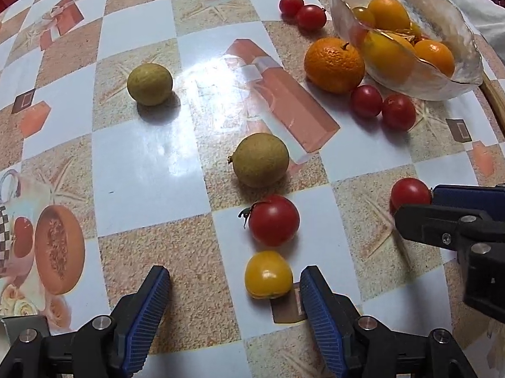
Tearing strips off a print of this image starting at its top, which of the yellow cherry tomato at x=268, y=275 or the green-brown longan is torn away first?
the green-brown longan
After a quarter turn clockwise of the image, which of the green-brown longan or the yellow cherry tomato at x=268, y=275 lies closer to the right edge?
the green-brown longan
